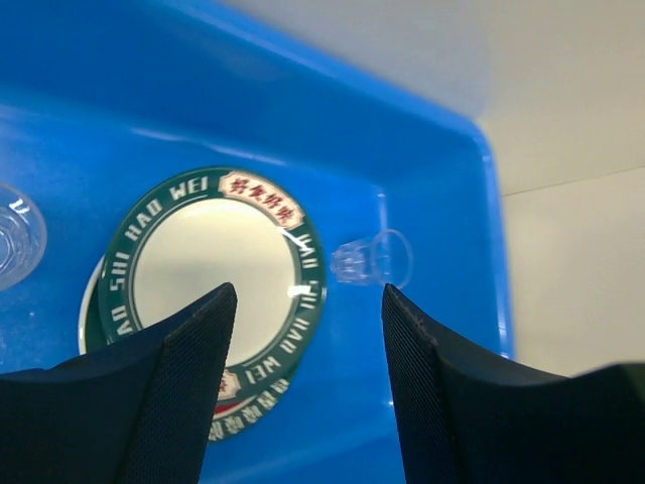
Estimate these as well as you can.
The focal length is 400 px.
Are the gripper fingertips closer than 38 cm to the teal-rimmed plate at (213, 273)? yes
